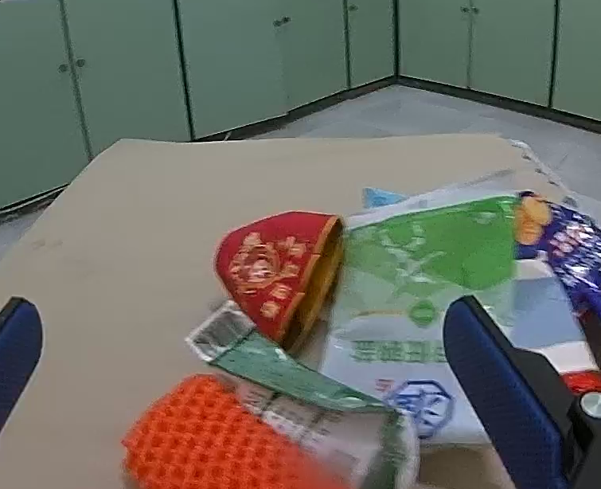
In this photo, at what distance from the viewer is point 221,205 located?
0.496 meters

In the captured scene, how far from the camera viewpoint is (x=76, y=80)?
1459 millimetres

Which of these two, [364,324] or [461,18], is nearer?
[364,324]

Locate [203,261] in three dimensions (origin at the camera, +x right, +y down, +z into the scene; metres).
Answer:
(-0.083, 0.015, 0.417)

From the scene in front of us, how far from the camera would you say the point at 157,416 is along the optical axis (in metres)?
0.247

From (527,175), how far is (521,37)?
1.961 m

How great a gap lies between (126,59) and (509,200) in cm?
159.7

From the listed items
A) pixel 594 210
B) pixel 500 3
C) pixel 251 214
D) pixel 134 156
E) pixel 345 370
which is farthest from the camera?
pixel 500 3

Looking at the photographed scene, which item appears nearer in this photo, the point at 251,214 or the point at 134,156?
the point at 251,214

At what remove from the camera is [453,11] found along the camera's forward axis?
2238mm

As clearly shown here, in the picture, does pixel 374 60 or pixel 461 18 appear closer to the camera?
pixel 461 18

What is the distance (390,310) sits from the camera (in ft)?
0.957

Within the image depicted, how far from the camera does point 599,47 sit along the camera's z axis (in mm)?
1781

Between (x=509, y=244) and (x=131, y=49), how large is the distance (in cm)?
161.6

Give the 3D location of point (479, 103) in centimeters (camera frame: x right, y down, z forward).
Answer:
(95.3, -70.5, 237.2)

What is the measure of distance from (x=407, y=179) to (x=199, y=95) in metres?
1.497

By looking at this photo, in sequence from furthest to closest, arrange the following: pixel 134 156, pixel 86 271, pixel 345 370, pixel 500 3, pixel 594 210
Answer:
pixel 500 3
pixel 594 210
pixel 134 156
pixel 86 271
pixel 345 370

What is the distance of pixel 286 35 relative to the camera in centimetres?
200.5

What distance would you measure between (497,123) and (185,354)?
215.1 cm

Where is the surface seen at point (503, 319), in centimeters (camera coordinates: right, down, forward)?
(11.5, 4.5, 26.1)

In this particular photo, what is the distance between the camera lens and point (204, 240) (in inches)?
17.47

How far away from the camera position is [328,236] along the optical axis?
333 millimetres

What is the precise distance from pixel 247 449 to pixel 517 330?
164mm
